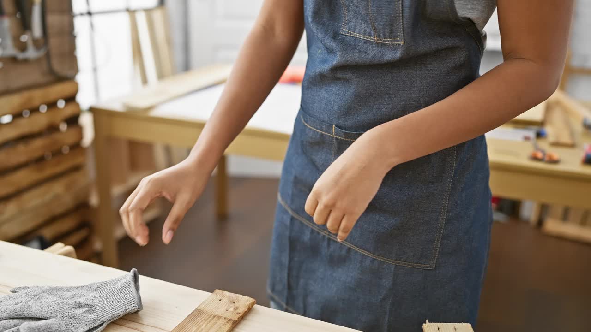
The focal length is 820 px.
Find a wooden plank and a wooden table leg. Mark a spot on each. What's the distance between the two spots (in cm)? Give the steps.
Wooden plank: pixel (177, 86), depth ≈ 357.5 cm
Wooden table leg: pixel (104, 192), depth ≈ 332.3 cm
Gap in the image plane ≈ 51.8 cm
Depth gap = 357.5 − 332.3 = 25.2 cm
Straight-line distance = √(gap in the image plane² + depth gap²) = √(51.8² + 25.2²) = 57.6 cm
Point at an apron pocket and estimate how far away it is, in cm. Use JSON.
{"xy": [392, 205], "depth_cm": 161.9}
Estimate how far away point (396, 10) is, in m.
1.541
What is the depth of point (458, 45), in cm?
154.6
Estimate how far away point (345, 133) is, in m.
1.627
